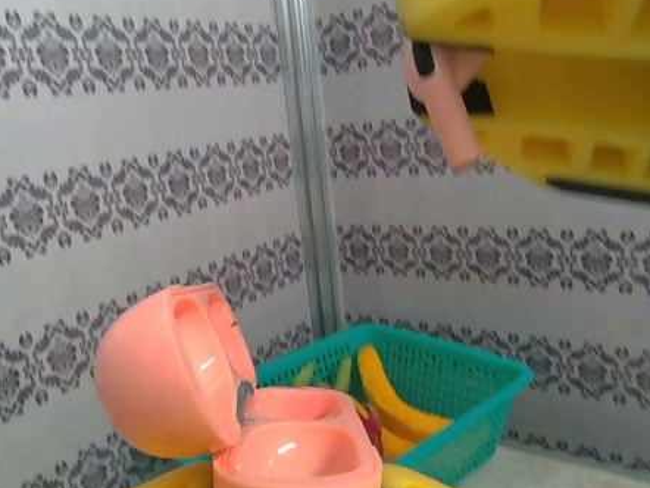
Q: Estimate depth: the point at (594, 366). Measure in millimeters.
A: 664 millimeters
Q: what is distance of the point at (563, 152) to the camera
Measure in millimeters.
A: 125 millimeters
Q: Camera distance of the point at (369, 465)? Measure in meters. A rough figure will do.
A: 0.07 meters
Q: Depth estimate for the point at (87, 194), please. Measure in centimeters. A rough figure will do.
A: 54 centimeters
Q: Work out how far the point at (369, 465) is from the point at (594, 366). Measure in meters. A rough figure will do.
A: 0.68 meters
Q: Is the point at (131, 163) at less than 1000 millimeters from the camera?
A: Yes
